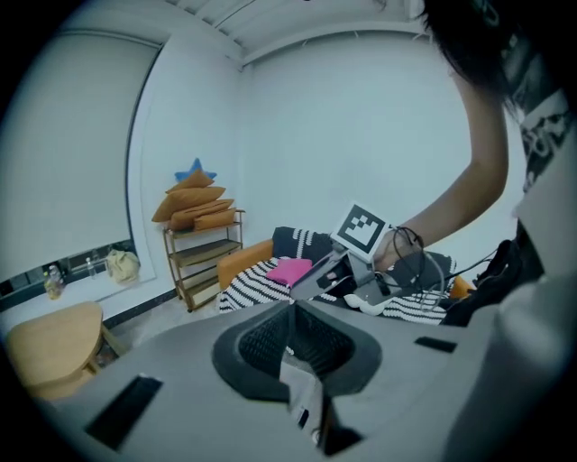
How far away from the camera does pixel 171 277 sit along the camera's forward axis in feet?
3.27

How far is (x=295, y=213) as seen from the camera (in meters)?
1.24

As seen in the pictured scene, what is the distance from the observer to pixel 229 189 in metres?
1.38

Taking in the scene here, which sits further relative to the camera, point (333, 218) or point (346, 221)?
point (333, 218)

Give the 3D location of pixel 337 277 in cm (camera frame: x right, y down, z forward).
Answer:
(7.4, 7.1, 20.0)

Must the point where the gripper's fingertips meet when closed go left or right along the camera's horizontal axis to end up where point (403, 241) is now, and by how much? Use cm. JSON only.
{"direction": "right", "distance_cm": 17.2}

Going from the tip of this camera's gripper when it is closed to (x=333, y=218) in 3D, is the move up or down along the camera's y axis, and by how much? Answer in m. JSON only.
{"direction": "up", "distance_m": 0.162}

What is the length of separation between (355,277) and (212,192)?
3.871 feet

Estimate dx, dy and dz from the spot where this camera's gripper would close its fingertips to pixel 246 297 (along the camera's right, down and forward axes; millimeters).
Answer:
(-270, 342, 641)

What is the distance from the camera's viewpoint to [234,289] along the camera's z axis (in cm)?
79.7

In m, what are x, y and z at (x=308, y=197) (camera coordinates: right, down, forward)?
(0.164, -0.303, 1.153)

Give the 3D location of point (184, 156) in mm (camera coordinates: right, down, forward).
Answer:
(-931, -665, 926)

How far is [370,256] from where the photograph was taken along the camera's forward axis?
16.6 cm

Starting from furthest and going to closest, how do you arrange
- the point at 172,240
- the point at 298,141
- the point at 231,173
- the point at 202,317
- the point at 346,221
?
the point at 231,173 > the point at 298,141 > the point at 202,317 > the point at 172,240 > the point at 346,221

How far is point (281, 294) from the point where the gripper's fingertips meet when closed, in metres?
0.73

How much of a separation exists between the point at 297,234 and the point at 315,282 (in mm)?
997

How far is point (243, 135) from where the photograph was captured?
133.3 centimetres

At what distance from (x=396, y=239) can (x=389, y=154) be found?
1.03 metres

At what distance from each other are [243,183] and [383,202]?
138.4cm

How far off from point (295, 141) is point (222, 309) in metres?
1.49

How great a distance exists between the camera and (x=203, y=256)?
3.392 feet

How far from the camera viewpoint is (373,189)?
90.8 cm

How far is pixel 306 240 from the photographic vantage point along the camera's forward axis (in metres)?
1.15

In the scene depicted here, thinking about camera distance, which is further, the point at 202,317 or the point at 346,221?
the point at 202,317

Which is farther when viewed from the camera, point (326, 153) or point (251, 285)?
point (326, 153)

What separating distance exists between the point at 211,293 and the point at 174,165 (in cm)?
117.7

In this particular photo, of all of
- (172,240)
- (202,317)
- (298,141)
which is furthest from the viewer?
(298,141)
